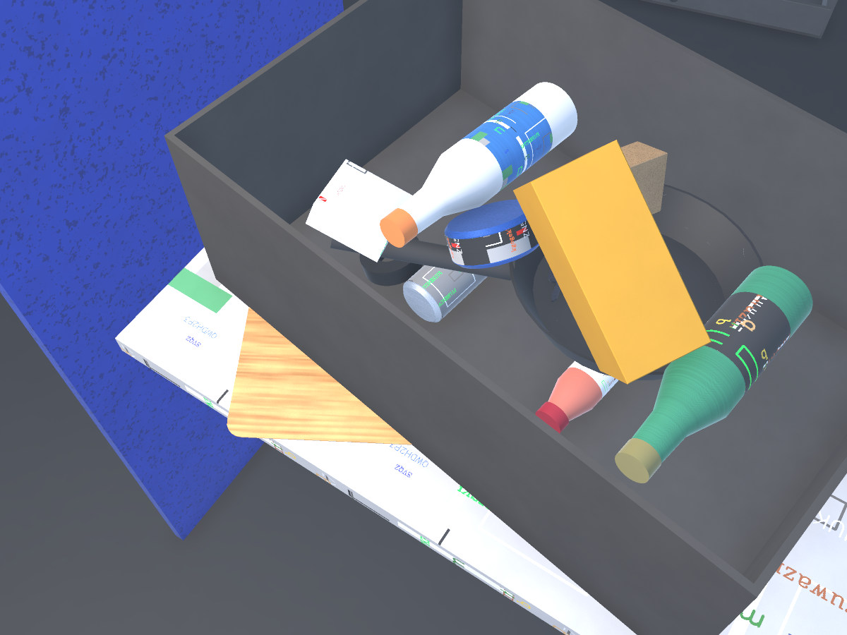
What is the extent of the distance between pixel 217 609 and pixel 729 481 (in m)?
1.13

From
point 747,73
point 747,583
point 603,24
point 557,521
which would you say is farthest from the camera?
point 747,73

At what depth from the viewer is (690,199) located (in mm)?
912

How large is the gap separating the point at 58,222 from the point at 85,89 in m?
0.16

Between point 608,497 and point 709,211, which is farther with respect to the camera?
point 709,211

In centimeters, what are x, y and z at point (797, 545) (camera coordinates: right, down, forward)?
(33.7, 20.5, 82.0)

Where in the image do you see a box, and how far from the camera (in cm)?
(613, 264), 69.3 cm

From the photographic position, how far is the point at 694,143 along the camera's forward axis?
3.015ft

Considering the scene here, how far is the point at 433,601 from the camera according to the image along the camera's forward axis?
168.6 cm

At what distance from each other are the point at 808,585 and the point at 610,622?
0.18 meters

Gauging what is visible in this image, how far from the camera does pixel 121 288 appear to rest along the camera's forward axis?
1221mm

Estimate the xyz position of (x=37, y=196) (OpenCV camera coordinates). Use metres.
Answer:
(-0.429, -0.135, 1.014)

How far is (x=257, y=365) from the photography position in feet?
3.05

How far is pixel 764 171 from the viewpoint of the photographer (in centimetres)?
87.8

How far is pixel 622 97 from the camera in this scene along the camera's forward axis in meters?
0.95

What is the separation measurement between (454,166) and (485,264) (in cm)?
9.7

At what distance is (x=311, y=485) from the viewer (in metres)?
1.81

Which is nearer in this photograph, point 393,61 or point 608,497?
point 608,497
